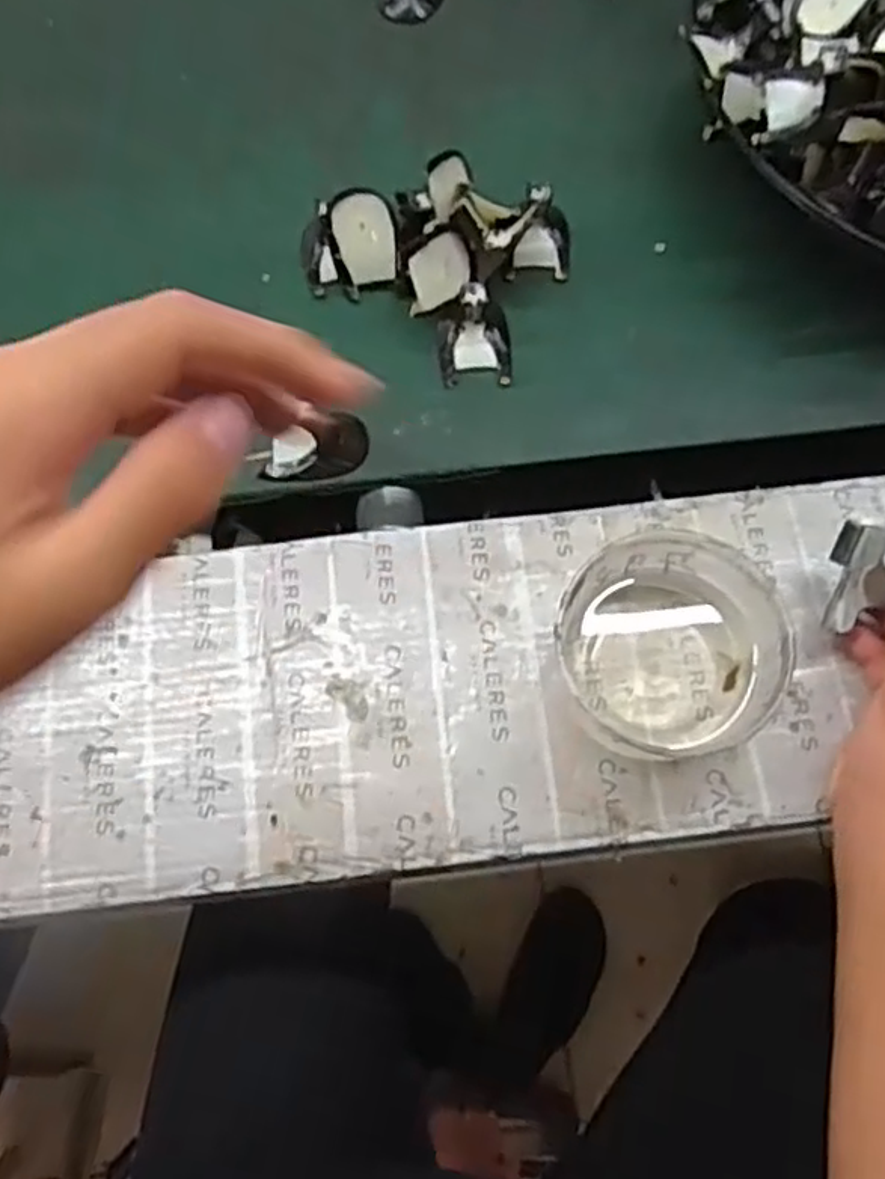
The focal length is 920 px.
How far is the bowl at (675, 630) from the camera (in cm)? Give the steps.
Opposite edges: (556, 643), (793, 643)
True size ≈ 12.7 cm
Size in pixels = 793 - 556 = 237 px
Depth = focal length · true size / size in pixels = 920 · 12.7 / 237 = 49.3 cm
